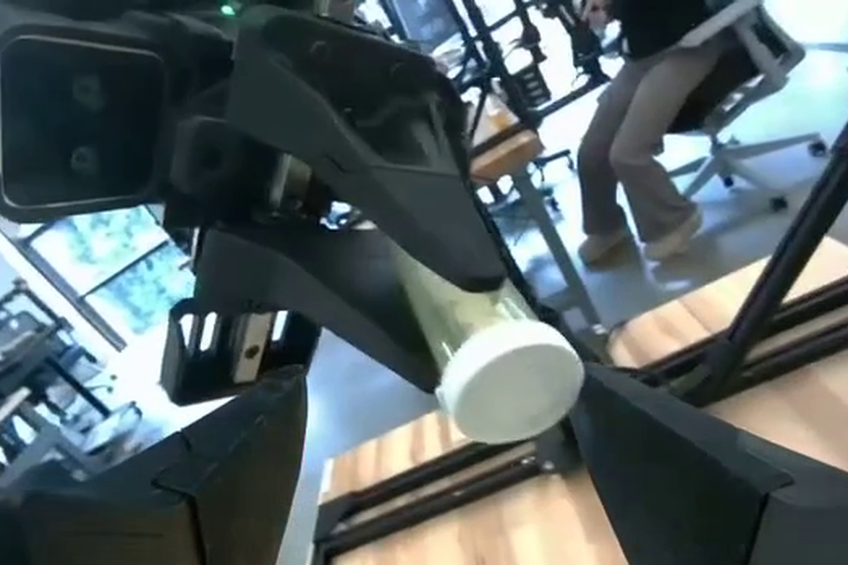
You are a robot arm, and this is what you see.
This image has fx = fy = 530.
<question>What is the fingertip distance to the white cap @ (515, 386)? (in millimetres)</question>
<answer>The white cap @ (515, 386) is 18mm away.</answer>
